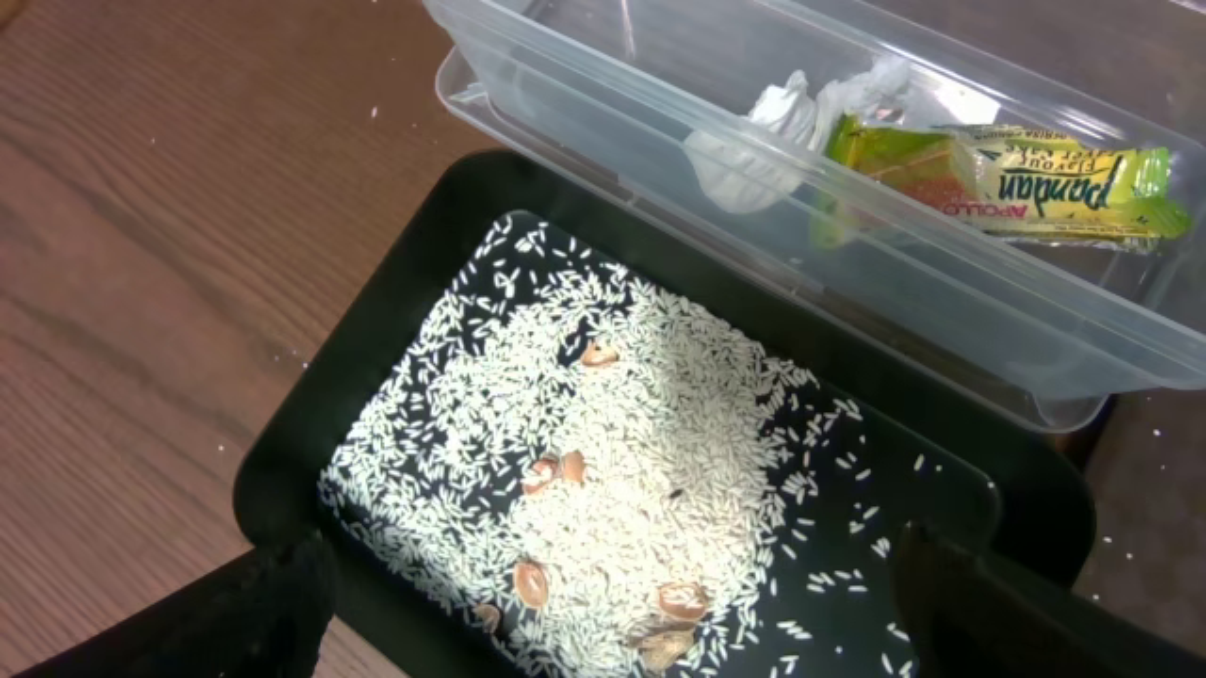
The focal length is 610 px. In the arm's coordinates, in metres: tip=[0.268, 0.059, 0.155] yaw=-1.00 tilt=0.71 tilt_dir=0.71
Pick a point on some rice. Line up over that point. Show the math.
Rice: pixel (641, 452)
Spot straight below the gripper: (648, 519)
Error right in the image ≈ -0.003 m
Error up in the image ≈ 0.027 m
Image right, in the arm's axes = (cos(yaw), sin(yaw)) = (cos(-1.00), sin(-1.00)) = (0.540, -0.841)
Image up, in the arm's axes = (-sin(yaw), cos(yaw)) = (0.841, 0.540)
Move = error right × image right + error up × image up = -0.003 × (0.540, -0.841) + 0.027 × (0.841, 0.540) = (0.021, 0.017) m
Target = tip + move = (0.268, 0.059) + (0.021, 0.017) = (0.289, 0.076) m
Length of the move = √(0.021² + 0.017²) = 0.027 m
Lined up before the move (within 0.02 m)? 0.027 ≥ 0.02, so no
